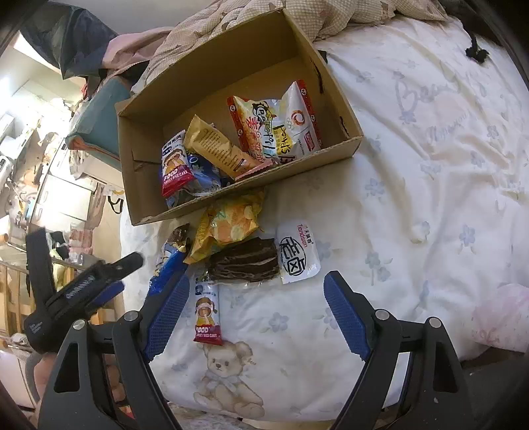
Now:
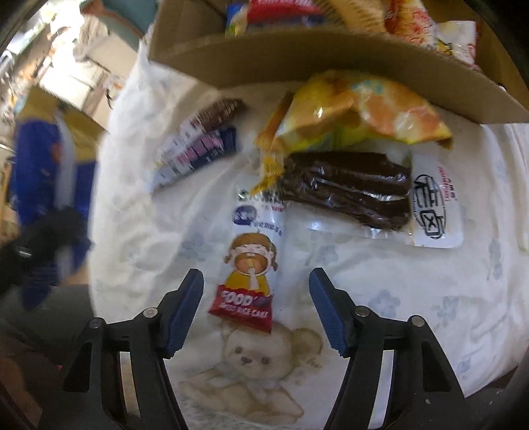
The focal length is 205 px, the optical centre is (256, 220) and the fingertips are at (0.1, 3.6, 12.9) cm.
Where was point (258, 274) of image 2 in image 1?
[208, 316]
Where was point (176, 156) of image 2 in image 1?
[164, 265]
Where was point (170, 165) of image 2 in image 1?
[161, 271]
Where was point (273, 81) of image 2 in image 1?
[199, 209]
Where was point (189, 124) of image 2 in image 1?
[167, 245]
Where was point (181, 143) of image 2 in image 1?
[164, 257]
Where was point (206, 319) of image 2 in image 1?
[196, 345]
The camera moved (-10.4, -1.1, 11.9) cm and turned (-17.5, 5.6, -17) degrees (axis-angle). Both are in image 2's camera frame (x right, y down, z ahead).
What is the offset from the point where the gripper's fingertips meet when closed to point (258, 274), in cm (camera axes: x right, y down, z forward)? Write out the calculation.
Match in image 1: (208, 316)
Lens distortion: too large to triangulate
Depth by eye ≈ 12.0 cm
Right of the camera ≈ 0.2 cm
Down from the camera ≈ 3.3 cm
Offset = (right, down, depth) - fingertips = (0.2, 3.3, 12.0) - (0.1, 3.6, 12.9) = (0.1, -0.3, -0.9) cm
Between the fingers? yes
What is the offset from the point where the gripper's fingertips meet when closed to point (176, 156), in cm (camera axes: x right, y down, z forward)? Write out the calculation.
Match in image 1: (164, 265)
Lens distortion: too large to triangulate
Depth by eye ≈ 15.0 cm
Right of the camera ≈ -6.4 cm
Down from the camera ≈ -5.1 cm
Offset = (right, down, depth) - fingertips = (-6.4, -5.1, 15.0) - (0.1, 3.6, 12.9) = (-6.5, -8.7, 2.1) cm
Between the fingers? no
